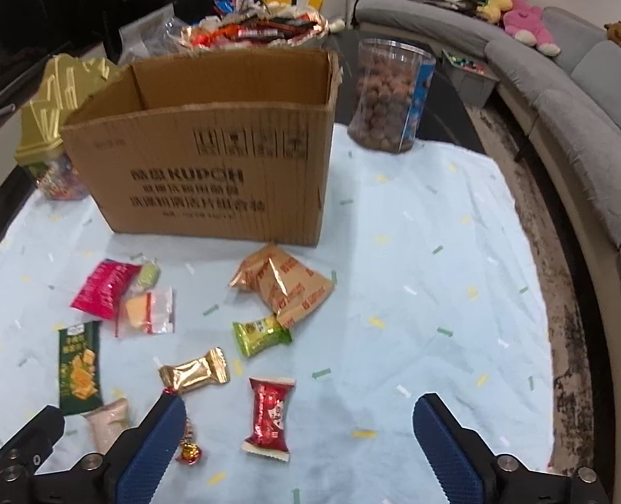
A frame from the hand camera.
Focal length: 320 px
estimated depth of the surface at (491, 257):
322 millimetres
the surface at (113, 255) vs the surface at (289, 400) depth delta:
77 millimetres
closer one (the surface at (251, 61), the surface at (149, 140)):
the surface at (149, 140)
